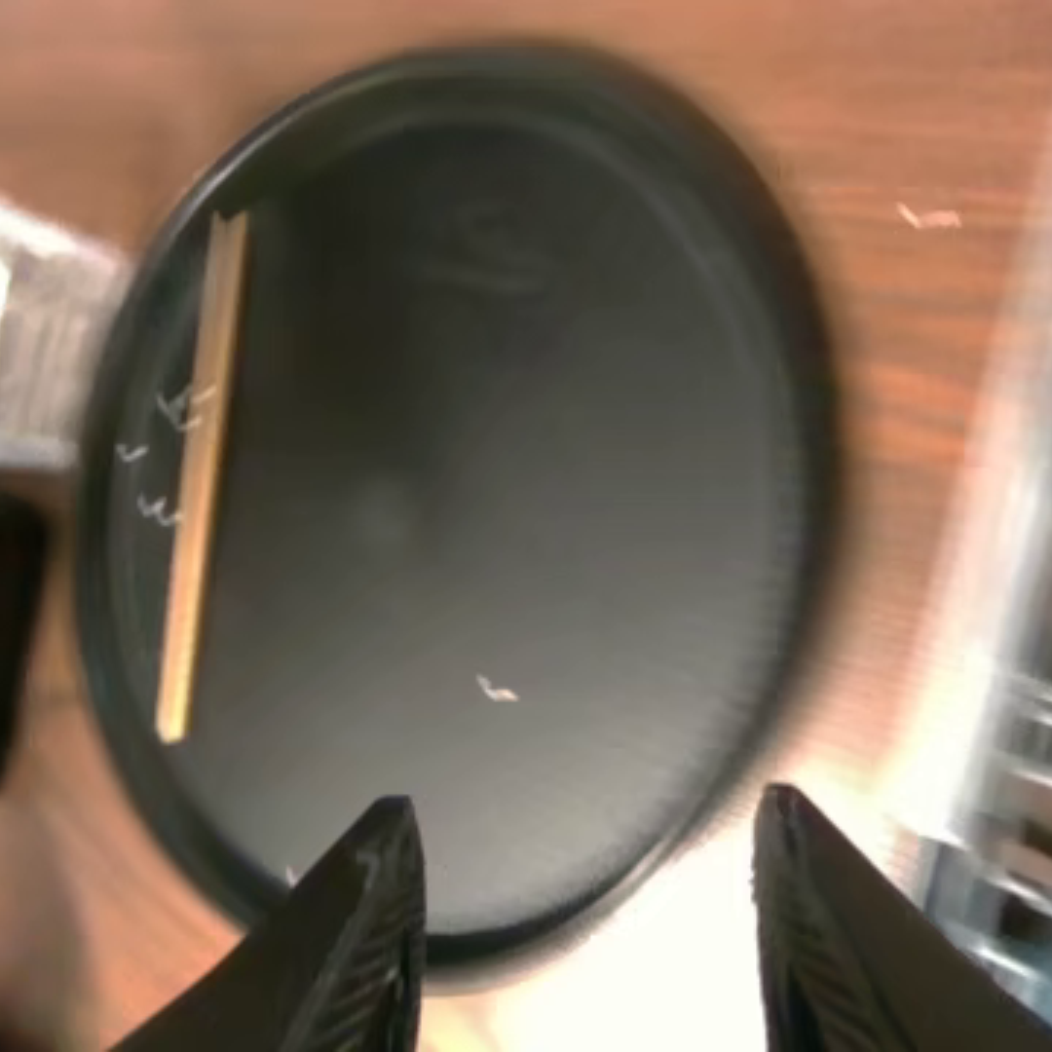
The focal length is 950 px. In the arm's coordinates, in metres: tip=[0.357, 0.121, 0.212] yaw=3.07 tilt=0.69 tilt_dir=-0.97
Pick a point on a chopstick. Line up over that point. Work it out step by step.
Chopstick: at (217, 340)
Spot straight below the gripper: (914, 700)
Offset right in the picture ≈ -0.300 m
Offset up in the picture ≈ 0.149 m
Picture right, in the arm's axes = (cos(yaw), sin(yaw)) = (cos(3.07), sin(3.07)) = (-0.997, 0.072)
Picture up, in the arm's axes = (-sin(yaw), cos(yaw)) = (-0.072, -0.997)
Move = offset right * picture right + offset up * picture up = -0.300 * (-0.997, 0.072) + 0.149 * (-0.072, -0.997) = (0.288, -0.170) m
New position = tip + move = (0.357, 0.121) + (0.288, -0.170) = (0.645, -0.049) m
Length of the move = sqrt(0.288^2 + (-0.170)^2) = 0.334 m
Lined up before moving (within 0.02 m)? 0.334 >= 0.02, so no
